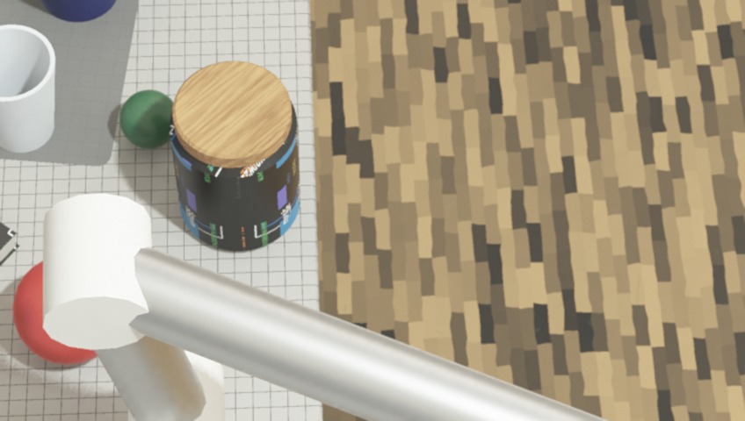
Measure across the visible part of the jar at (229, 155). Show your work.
Real span ≈ 8.4 cm
Edges: (173, 160), (298, 151)
Apparent span = sqrt((298 - 173)^2 + (160 - 151)^2) = 125 px
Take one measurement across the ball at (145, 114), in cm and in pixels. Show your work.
Real span ≈ 4.1 cm
Edges: (143, 147), (148, 90)
Apparent span = sqrt((148 - 143)^2 + (147 - 90)^2) = 57 px
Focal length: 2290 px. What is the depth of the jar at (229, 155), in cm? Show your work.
Depth = focal length * real span / apparent span = 2290 * 8.4 / 125 = 153.9 cm
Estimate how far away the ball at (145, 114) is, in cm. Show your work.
Depth = focal length * real span / apparent span = 2290 * 4.1 / 57 = 164.7 cm
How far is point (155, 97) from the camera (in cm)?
163.2
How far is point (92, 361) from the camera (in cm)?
156.7
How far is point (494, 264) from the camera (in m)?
2.565
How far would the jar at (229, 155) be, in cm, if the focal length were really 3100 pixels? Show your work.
Depth = focal length * real span / apparent span = 3100 * 8.4 / 125 = 208.3 cm
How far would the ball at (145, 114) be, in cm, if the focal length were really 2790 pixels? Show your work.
Depth = focal length * real span / apparent span = 2790 * 4.1 / 57 = 200.7 cm
